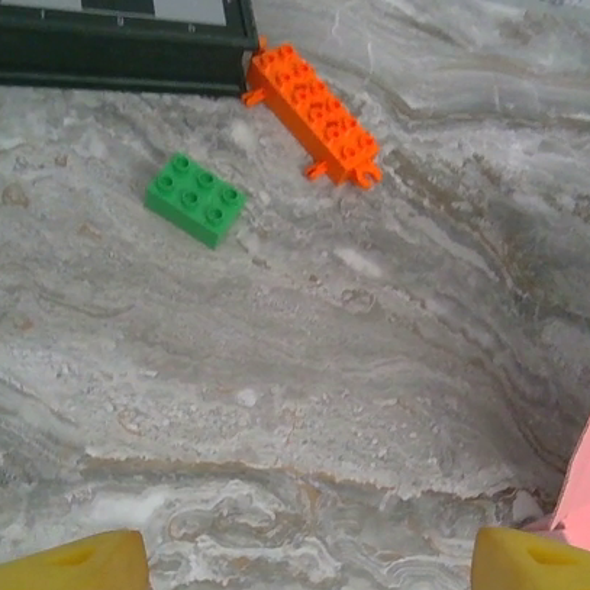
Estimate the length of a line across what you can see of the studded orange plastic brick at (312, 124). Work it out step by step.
Physical span ≈ 11.1 cm
Edge pixels: (254, 57), (367, 188)
Span in pixels = √((367 − 254)² + (188 − 57)²) = 173 px
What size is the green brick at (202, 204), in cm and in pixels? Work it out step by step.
Physical span ≈ 4.8 cm
Edge pixels: (157, 175), (231, 223)
Span in pixels = √((231 − 157)² + (223 − 175)²) = 88 px
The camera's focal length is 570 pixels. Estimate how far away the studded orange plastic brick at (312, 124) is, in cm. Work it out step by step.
Depth = focal length × physical span ÷ span in pixels = 570 × 11.1 ÷ 173 = 36.6 cm
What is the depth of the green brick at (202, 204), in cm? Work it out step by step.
Depth = focal length × physical span ÷ span in pixels = 570 × 4.8 ÷ 88 = 31.1 cm
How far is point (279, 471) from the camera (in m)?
0.304
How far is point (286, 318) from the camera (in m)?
0.333
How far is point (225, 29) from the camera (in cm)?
33.4
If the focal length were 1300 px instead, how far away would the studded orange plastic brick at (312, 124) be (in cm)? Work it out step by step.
Depth = focal length × physical span ÷ span in pixels = 1300 × 11.1 ÷ 173 = 83.4 cm
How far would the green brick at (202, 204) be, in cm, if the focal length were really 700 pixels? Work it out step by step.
Depth = focal length × physical span ÷ span in pixels = 700 × 4.8 ÷ 88 = 38.2 cm
